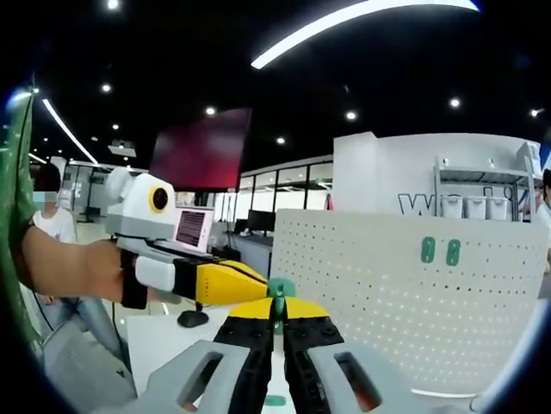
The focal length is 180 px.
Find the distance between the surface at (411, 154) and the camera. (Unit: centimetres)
206.8 cm

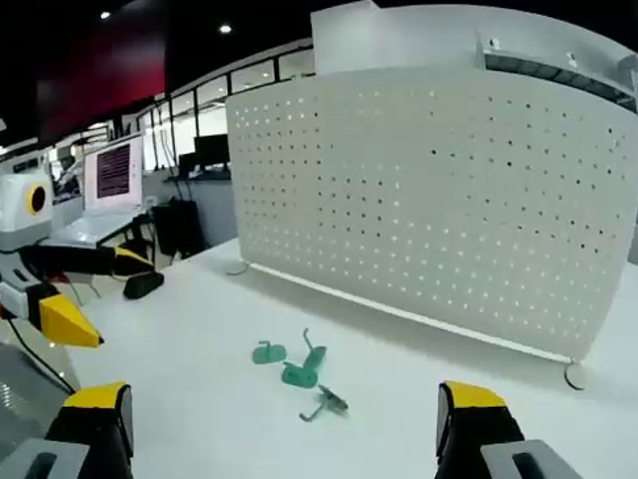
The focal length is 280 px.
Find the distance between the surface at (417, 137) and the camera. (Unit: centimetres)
33.3 cm

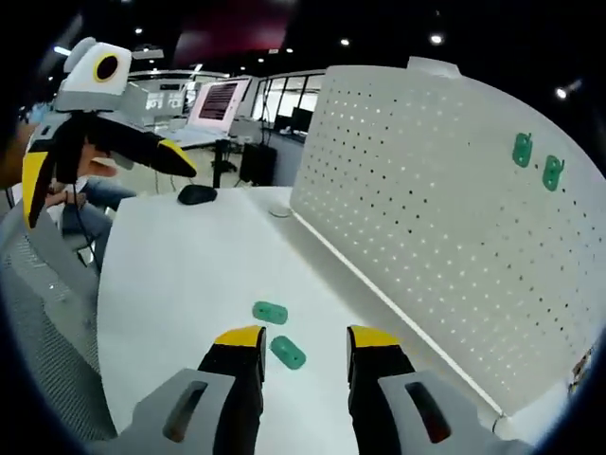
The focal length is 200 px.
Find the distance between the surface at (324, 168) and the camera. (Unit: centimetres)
38.8 cm

